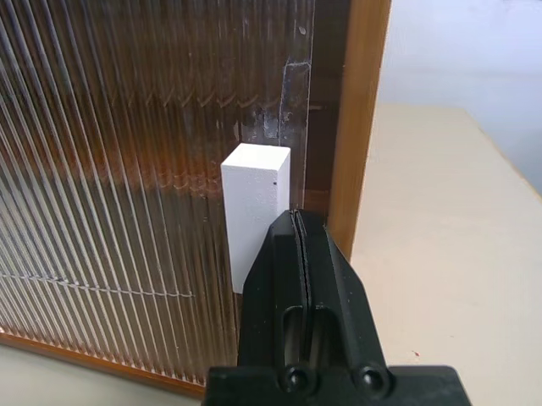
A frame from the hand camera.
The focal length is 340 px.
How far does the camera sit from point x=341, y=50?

8.7 centimeters.

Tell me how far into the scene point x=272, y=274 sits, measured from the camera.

7.5 centimeters.

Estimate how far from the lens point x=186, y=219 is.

12.4 centimeters.

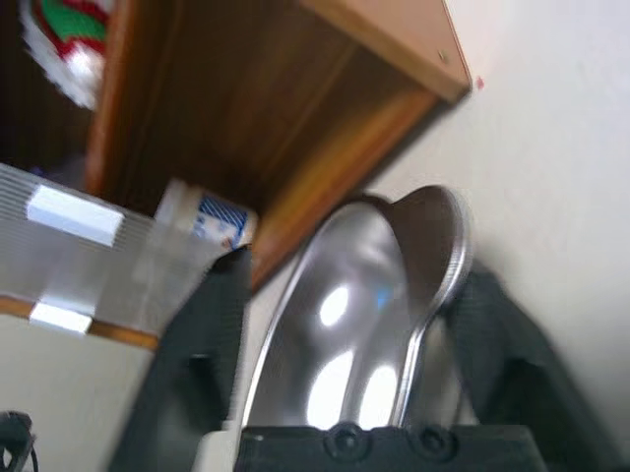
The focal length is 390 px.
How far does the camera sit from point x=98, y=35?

24.9 centimeters.

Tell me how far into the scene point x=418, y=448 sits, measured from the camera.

6.3 centimeters.

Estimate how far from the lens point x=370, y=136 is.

23.6 centimeters.

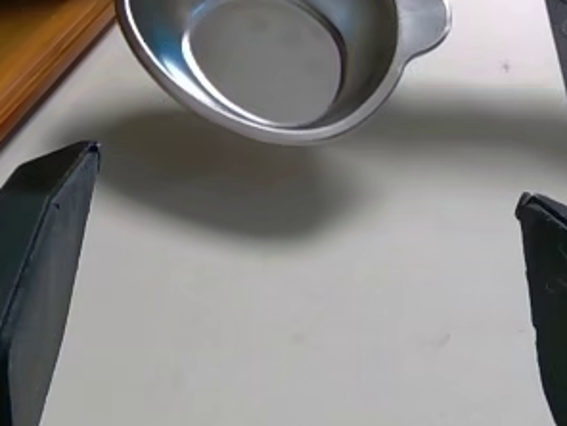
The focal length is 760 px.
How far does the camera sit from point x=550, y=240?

10.2 centimeters.

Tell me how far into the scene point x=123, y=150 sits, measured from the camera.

37.0 centimeters.

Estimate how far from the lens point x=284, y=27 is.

37.6 centimeters.

